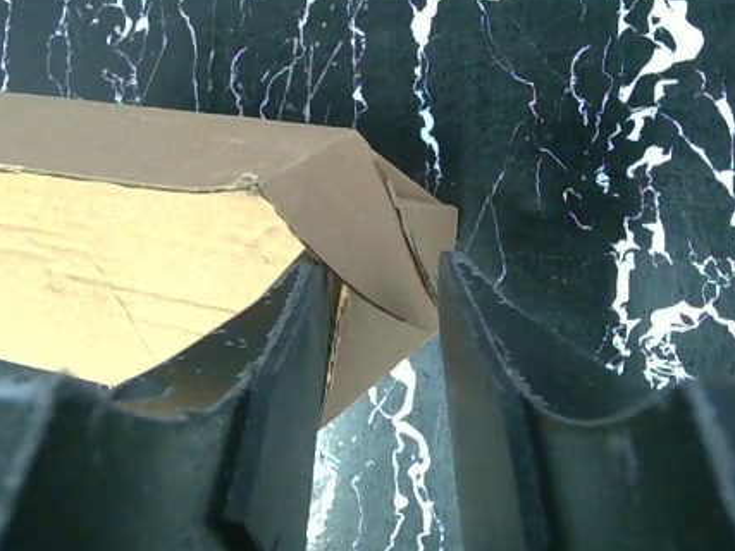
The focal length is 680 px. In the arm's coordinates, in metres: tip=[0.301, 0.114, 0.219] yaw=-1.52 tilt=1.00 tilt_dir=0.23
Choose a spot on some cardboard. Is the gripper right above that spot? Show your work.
Cardboard: at (47, 233)
Going straight down, the gripper lands at: (495, 252)
Error right in the image: about -0.102 m
Error up in the image: about 0.009 m
Image right, in the arm's axes = (cos(yaw), sin(yaw)) = (cos(-1.52), sin(-1.52)) = (0.051, -0.999)
Image up, in the arm's axes = (-sin(yaw), cos(yaw)) = (0.999, 0.051)
Move = error right * image right + error up * image up = -0.102 * (0.051, -0.999) + 0.009 * (0.999, 0.051) = (0.004, 0.102) m
Target = tip + move = (0.301, 0.114) + (0.004, 0.102) = (0.305, 0.216) m
Length of the move = sqrt(0.004^2 + 0.102^2) = 0.102 m
Lined up (within 0.02 m)? 0.102 >= 0.02, so no
